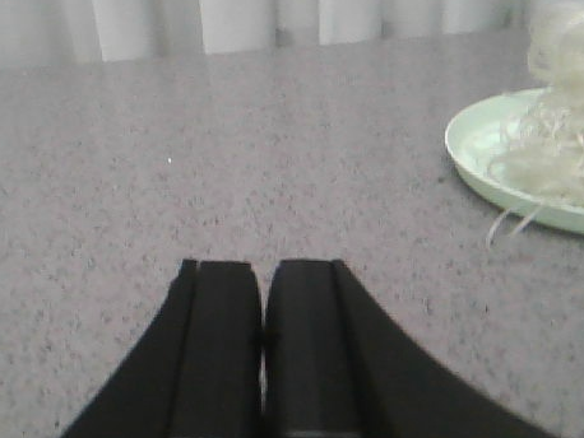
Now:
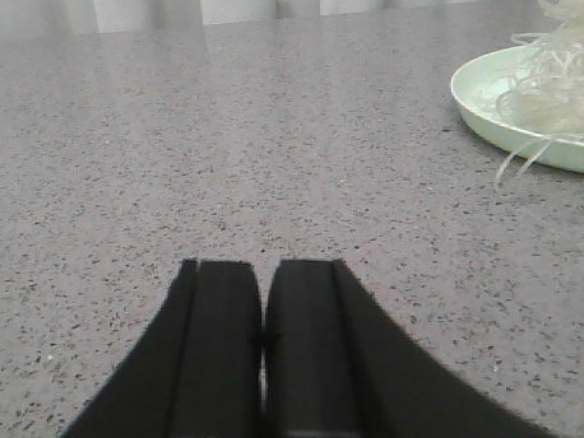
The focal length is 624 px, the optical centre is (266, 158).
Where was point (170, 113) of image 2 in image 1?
[175, 155]
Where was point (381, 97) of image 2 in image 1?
[379, 141]
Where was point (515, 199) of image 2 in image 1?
[506, 258]
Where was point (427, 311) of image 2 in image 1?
hidden
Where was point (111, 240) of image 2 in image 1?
[123, 296]
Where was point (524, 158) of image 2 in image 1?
[515, 217]
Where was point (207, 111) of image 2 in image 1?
[210, 153]
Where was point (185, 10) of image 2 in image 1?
[187, 38]
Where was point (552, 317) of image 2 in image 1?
[538, 388]
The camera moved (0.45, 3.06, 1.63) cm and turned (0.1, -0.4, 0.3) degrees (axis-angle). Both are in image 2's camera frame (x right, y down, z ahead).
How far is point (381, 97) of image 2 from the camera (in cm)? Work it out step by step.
Same point in image 1: (379, 141)
Lens distortion: small
Without the rotation = (379, 141) rotated by (-0.1, 0.4, -0.3) degrees = (383, 141)
Parallax in y = 141 − 97 = 44 px
Pixels from centre = 141 − 158 = -17 px
Depth = (focal length × move down − pixels from centre × move ahead) ÷ parallax = (624 × 3.06 − (-17) × 1.63) ÷ 44 = (1909.44 − (-27.71)) ÷ 44 = 1937.15 ÷ 44 = 44.0 cm
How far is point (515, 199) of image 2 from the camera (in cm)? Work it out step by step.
Same point in image 1: (506, 258)
Lens distortion: small
Without the rotation = (506, 258) rotated by (-0.1, 0.4, -0.3) degrees = (512, 258)
Parallax in y = 258 − 199 = 59 px
Pixels from centre = 258 − 158 = 100 px
Depth = (focal length × move down − pixels from centre × move ahead) ÷ parallax = (624 × 3.06 − 100 × 1.63) ÷ 59 = (1909.44 − 163) ÷ 59 = 1746.44 ÷ 59 = 29.6 cm
